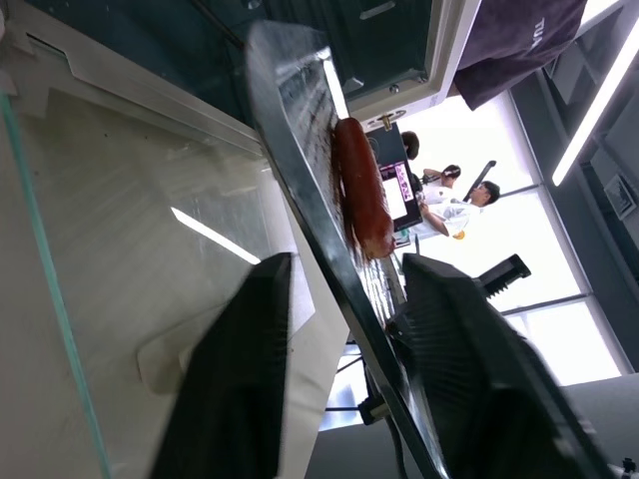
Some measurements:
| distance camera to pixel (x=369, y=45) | 34 centimetres |
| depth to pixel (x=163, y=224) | 19 centimetres |
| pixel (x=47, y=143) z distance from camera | 14 centimetres |
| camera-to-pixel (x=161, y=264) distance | 19 centimetres |
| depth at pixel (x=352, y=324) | 8 centimetres |
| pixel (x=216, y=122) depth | 26 centimetres |
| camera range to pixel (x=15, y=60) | 14 centimetres |
